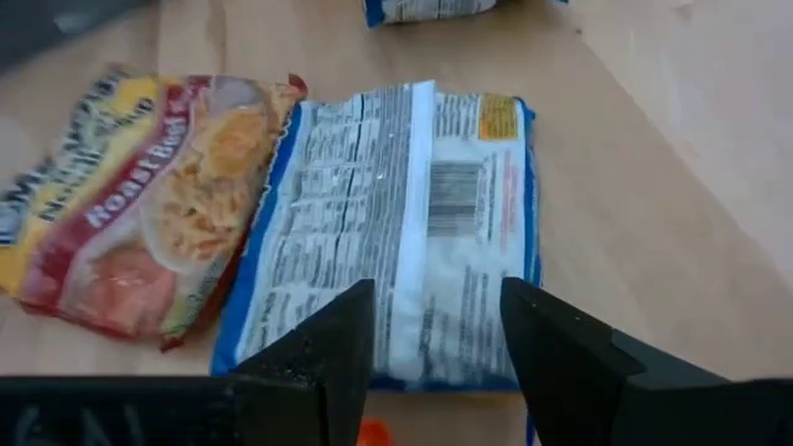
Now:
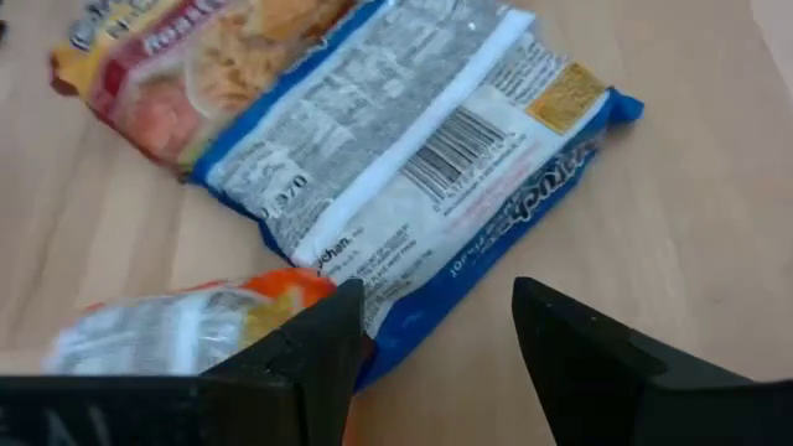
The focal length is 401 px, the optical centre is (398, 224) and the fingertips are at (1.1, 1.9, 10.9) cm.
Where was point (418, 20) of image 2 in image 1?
[338, 125]
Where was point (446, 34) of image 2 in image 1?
[372, 122]
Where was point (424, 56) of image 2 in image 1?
[366, 145]
